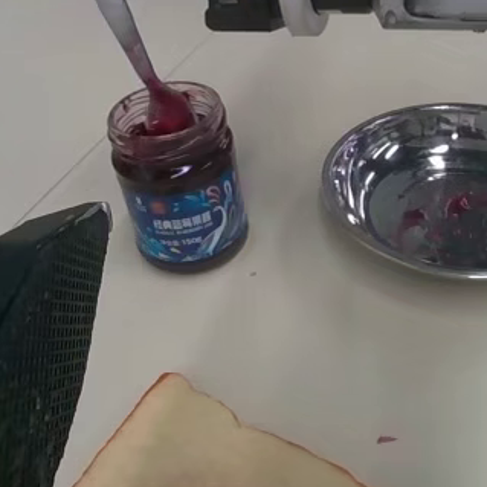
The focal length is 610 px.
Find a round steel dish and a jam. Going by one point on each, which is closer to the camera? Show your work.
Round steel dish: pixel (429, 183), depth ≈ 33.0 cm
Jam: pixel (179, 179), depth ≈ 26.3 cm
Comparison: 26.3 < 33.0
Answer: jam
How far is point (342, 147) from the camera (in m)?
0.33
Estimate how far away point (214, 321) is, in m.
0.27
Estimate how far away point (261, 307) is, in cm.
27.6
